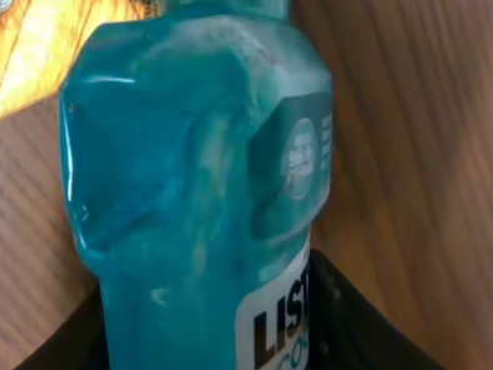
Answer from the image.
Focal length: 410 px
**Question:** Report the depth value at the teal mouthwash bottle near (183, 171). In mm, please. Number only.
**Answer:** 59

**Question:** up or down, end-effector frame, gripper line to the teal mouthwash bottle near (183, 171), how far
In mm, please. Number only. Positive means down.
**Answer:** -43

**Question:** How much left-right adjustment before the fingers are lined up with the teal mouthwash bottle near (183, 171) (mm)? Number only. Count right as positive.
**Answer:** -3

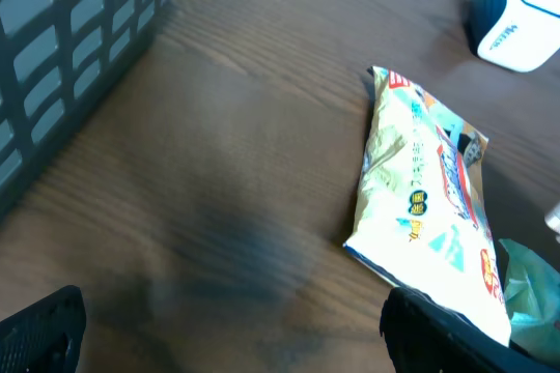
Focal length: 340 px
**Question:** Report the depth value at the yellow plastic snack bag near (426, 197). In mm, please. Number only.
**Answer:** 216

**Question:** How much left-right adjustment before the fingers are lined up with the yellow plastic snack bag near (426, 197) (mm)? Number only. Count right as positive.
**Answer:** 127

